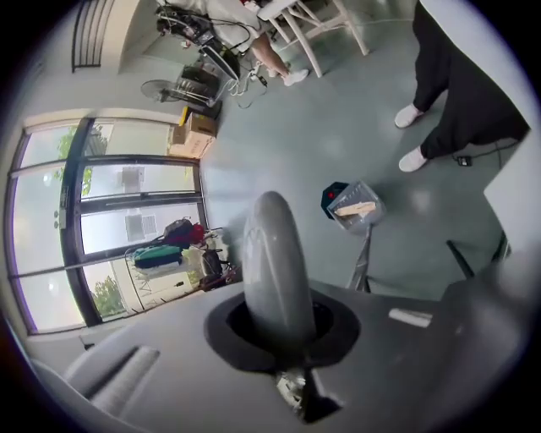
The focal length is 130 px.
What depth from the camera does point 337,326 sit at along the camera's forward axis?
5.9 centimetres

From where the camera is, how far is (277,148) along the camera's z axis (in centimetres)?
116.2

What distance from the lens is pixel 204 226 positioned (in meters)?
2.354

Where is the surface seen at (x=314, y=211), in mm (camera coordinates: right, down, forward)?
(354, -25, 1022)

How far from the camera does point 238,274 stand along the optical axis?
190.9 centimetres

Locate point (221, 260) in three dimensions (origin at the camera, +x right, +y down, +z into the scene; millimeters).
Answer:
(-918, 817, 2143)

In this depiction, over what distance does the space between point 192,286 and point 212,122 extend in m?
2.837

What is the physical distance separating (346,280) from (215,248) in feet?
6.280

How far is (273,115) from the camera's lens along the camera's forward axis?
113.3 cm

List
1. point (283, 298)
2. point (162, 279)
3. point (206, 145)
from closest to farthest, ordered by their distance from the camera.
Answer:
point (283, 298) → point (162, 279) → point (206, 145)

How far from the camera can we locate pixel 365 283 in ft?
2.388

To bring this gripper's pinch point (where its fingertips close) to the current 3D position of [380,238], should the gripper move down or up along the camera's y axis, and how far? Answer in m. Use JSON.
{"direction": "down", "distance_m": 0.115}

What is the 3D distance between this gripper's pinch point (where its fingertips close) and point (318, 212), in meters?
0.969

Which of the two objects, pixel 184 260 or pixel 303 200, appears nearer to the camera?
pixel 303 200

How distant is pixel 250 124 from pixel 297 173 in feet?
3.043

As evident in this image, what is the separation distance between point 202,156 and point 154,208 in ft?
4.393

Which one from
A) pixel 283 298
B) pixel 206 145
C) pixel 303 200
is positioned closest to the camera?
pixel 283 298

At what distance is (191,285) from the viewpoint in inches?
68.09

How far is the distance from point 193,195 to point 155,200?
704 millimetres

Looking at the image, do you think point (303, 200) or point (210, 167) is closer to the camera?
point (303, 200)

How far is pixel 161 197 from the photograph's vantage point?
1.794 m

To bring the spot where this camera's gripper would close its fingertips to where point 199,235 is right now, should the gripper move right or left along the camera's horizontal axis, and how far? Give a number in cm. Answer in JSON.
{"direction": "left", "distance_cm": 112.2}

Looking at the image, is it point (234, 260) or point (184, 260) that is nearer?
point (184, 260)

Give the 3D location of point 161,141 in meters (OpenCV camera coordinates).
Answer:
(-2.132, -1.421, 1.810)

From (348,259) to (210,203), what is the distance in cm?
223.0

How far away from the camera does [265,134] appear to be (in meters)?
1.236

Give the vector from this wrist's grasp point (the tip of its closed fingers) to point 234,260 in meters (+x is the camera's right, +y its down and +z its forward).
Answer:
(-0.608, 0.687, 1.830)
